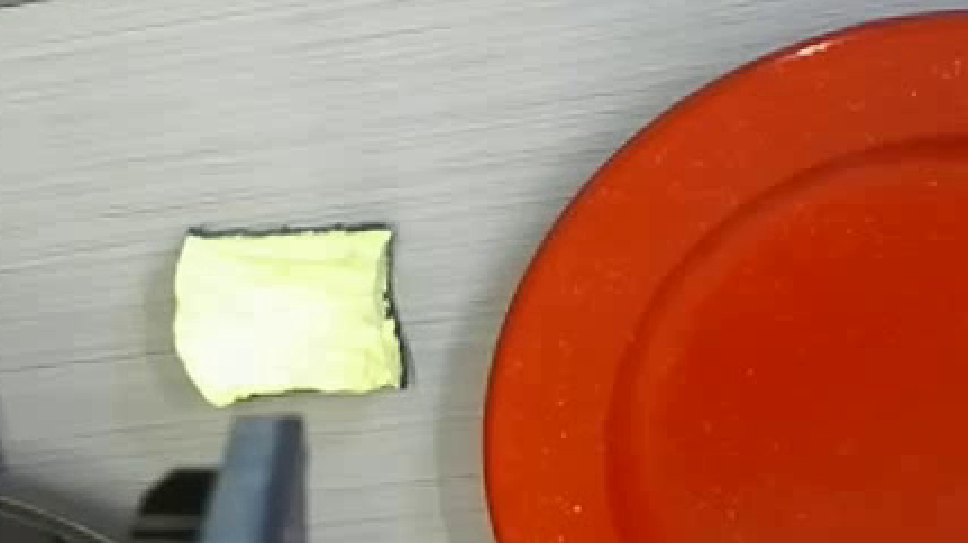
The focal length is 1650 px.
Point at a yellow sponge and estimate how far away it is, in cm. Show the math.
Location: (288, 330)
Edge pixels: (176, 321), (389, 302)
Size in the image = √((389 - 176)² + (321 - 302)²) = 214 px
Physical size ≈ 6.6 cm
Depth = focal length × physical size / size in the image = 1650 × 6.6 / 214 = 50.9 cm
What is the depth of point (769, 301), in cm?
47.2
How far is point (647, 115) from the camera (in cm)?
45.6
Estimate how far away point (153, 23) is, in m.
0.46
